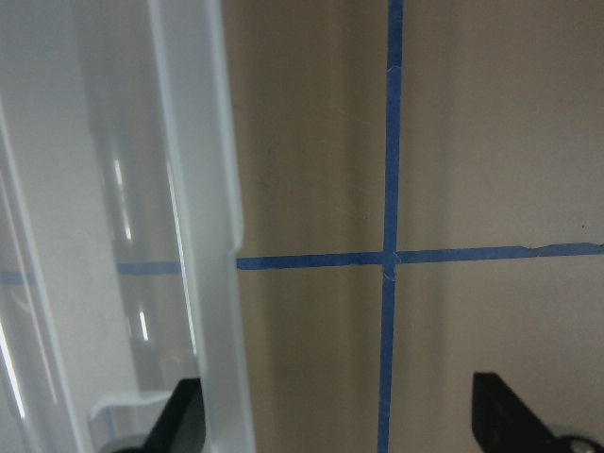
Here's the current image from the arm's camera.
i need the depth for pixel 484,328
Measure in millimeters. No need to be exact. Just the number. 356
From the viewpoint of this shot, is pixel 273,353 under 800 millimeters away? yes
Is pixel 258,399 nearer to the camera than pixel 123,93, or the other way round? pixel 123,93
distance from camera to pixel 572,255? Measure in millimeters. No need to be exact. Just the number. 342
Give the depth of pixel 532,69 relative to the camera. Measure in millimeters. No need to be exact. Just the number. 300
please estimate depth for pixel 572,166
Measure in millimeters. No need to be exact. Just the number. 321
